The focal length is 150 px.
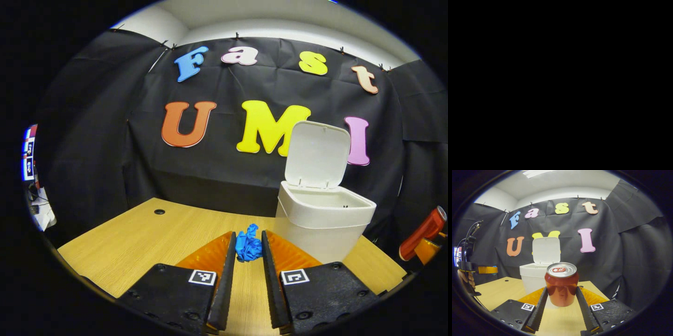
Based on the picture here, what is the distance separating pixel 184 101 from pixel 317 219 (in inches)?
31.28

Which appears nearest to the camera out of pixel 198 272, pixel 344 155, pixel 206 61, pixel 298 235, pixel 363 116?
pixel 198 272

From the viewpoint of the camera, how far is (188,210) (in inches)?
26.93

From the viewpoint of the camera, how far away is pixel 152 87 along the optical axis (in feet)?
2.303

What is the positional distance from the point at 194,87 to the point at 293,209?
793mm

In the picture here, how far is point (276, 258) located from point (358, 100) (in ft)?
3.027

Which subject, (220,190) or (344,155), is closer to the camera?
(344,155)

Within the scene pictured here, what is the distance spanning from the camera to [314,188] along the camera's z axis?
34.3cm

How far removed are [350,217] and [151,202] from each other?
32.10 inches

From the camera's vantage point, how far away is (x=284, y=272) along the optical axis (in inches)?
2.31

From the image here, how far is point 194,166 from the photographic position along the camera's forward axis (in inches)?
28.00

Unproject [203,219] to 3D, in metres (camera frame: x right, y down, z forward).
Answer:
(-0.098, 0.253, 0.615)

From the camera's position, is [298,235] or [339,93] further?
[339,93]

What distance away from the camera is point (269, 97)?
637mm

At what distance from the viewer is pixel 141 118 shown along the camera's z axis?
714 millimetres

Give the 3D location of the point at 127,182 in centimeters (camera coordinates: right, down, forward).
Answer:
(-57.4, 9.0, 74.2)

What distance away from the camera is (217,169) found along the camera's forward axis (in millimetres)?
698

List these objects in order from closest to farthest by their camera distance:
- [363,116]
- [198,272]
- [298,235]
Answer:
[198,272] → [298,235] → [363,116]

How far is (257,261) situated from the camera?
347mm

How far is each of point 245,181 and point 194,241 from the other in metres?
0.375

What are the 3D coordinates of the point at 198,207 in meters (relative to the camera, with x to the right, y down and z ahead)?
(-0.134, 0.222, 0.730)

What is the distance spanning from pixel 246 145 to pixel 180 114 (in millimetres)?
388

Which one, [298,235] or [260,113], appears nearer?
[298,235]
